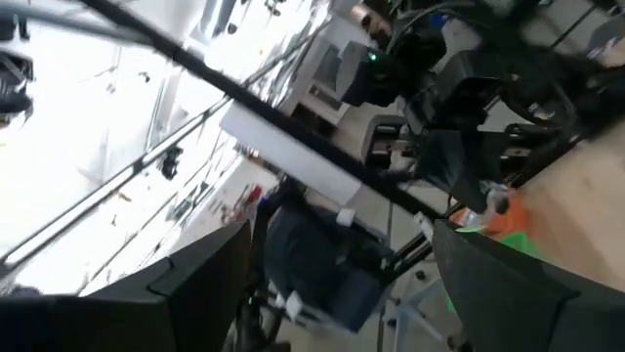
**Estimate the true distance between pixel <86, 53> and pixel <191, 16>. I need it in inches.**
About 54 inches.

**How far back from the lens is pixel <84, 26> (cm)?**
About 60 centimeters.

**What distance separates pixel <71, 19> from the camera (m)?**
About 0.59 meters.

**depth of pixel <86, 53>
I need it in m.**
About 2.64 meters.

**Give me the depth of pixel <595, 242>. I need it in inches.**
About 18 inches.

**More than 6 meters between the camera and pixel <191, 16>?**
No.

